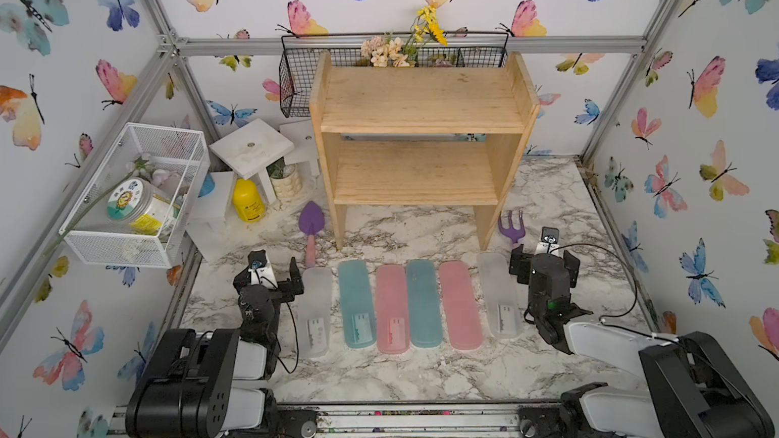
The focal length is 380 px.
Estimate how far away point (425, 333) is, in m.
0.877
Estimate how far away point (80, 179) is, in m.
0.654
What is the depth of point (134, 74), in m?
0.856
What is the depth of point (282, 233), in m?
1.058
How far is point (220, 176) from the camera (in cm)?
97.6
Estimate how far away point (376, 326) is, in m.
0.876
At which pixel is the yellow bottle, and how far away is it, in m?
(248, 201), 0.994 m
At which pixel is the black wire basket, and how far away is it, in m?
(295, 71), 0.988 m
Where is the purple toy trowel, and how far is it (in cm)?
(311, 217), 109.4 cm
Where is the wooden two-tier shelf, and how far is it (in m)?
(352, 107), 0.730 m
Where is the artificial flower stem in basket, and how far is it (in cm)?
(155, 176), 76.6 cm
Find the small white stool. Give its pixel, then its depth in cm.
(250, 150), 94.2 cm
